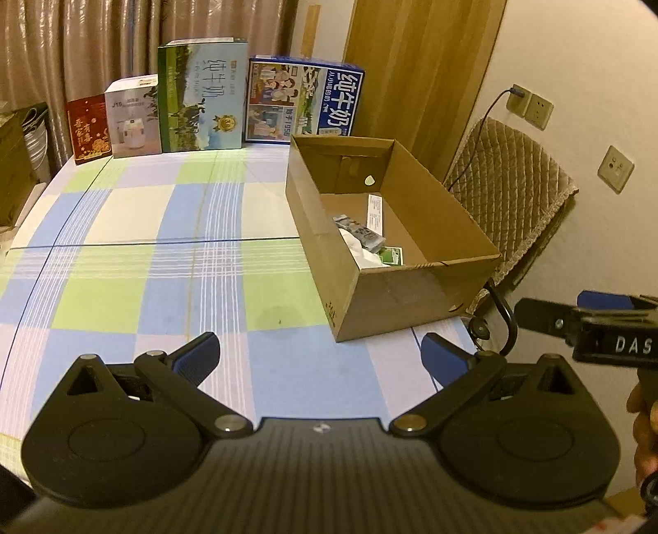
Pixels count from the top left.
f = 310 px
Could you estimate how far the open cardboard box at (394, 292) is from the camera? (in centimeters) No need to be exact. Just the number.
33
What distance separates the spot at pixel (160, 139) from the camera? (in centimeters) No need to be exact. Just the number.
62
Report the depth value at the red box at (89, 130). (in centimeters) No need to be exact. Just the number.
53
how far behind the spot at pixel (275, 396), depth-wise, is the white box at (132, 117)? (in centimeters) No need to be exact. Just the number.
24
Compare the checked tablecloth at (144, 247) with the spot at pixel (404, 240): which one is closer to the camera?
checked tablecloth at (144, 247)
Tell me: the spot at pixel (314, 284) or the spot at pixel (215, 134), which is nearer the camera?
spot at pixel (314, 284)
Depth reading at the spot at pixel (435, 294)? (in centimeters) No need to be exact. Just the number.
36
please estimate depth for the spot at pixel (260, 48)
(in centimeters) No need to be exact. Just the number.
125
